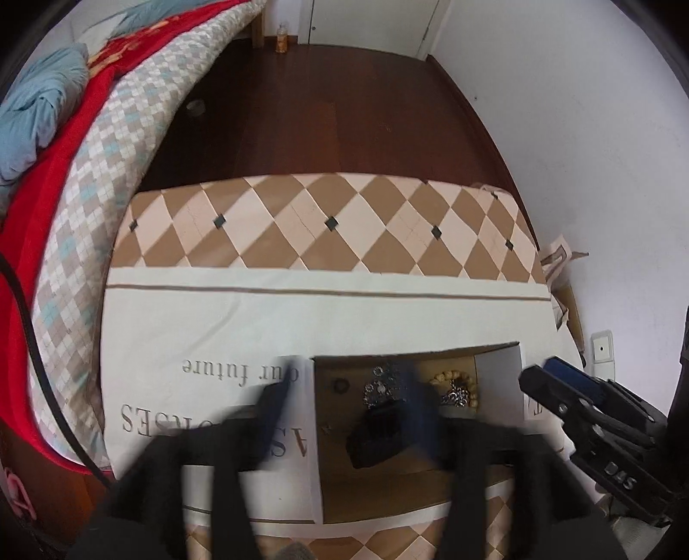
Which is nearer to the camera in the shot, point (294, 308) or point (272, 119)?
point (294, 308)

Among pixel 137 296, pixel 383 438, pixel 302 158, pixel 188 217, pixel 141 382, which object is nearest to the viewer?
pixel 383 438

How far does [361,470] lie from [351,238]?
228mm

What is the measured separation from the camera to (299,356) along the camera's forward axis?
225 millimetres

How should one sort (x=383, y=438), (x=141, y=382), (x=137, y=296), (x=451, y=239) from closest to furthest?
(x=383, y=438) < (x=141, y=382) < (x=137, y=296) < (x=451, y=239)

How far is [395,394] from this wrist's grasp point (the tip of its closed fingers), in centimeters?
12.1

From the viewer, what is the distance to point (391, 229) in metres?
0.28

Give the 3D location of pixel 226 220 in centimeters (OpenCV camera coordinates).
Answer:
(-12.6, -7.6, 25.1)

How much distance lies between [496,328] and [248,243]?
284mm

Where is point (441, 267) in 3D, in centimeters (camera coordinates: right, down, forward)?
(10.3, -2.7, 27.5)

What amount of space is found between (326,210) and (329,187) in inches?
1.26

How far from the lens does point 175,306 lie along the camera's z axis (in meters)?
0.22

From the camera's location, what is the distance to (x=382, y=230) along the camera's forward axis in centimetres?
27.6

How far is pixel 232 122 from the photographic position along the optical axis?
0.86 m

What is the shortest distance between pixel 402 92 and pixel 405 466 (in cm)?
156.1

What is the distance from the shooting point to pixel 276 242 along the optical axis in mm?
253

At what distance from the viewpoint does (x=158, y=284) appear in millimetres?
220

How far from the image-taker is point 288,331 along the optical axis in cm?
23.0

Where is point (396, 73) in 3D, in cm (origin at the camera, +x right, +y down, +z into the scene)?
(30.7, -135.0, 119.0)

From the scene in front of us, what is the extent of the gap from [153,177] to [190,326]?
913mm

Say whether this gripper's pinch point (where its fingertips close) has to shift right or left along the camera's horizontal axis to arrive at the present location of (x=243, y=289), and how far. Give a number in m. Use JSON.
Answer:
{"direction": "left", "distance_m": 0.096}

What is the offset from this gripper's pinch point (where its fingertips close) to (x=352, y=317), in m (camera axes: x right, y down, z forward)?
(0.006, -0.012, 0.113)

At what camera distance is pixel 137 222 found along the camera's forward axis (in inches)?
9.19

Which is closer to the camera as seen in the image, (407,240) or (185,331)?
(185,331)

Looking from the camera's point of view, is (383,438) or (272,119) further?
(272,119)

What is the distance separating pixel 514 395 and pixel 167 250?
36.6cm

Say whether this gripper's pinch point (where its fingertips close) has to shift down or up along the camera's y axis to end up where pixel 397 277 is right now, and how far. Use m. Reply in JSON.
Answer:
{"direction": "up", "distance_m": 0.050}
